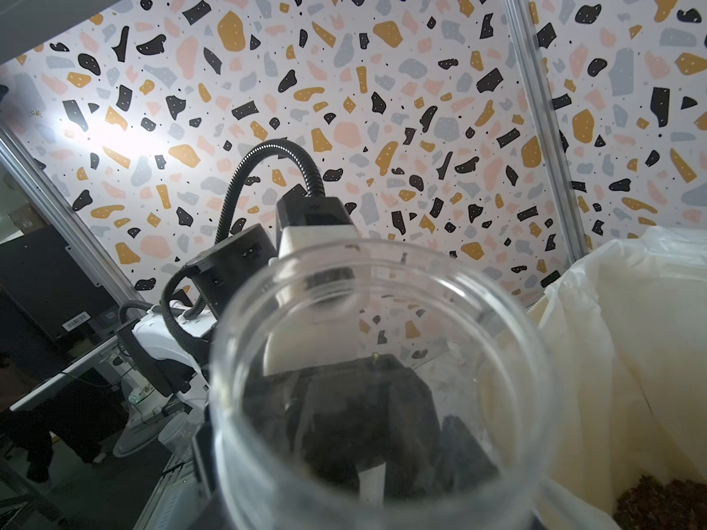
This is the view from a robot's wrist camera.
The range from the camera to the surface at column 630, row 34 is 446 mm.
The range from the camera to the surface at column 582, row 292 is 271 mm.
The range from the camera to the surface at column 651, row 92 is 456 mm.
